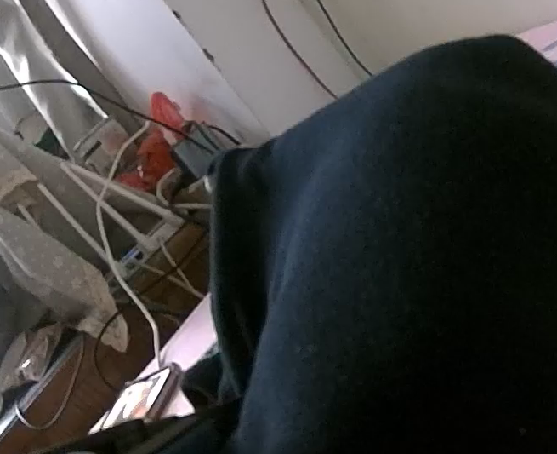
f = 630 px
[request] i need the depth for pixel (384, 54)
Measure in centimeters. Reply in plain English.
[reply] Relative to the camera, pixel (384, 54) sits at a depth of 74.3 cm.
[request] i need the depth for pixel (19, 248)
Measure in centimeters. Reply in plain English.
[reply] Relative to the camera, pixel (19, 248) sits at a depth of 75.4 cm.
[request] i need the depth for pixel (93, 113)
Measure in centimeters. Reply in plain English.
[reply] Relative to the camera, pixel (93, 113) sits at a depth of 115.8 cm.
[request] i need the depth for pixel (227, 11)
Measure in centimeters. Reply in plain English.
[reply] Relative to the camera, pixel (227, 11) sits at a depth of 76.5 cm.
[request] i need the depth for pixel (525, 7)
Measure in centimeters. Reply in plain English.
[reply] Relative to the camera, pixel (525, 7) sits at a depth of 54.7 cm.
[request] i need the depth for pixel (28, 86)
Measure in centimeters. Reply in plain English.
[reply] Relative to the camera, pixel (28, 86) sits at a depth of 118.5 cm.
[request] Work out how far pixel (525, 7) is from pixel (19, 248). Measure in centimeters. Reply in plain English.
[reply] From pixel (525, 7) to pixel (19, 248) it is 63.2 cm.
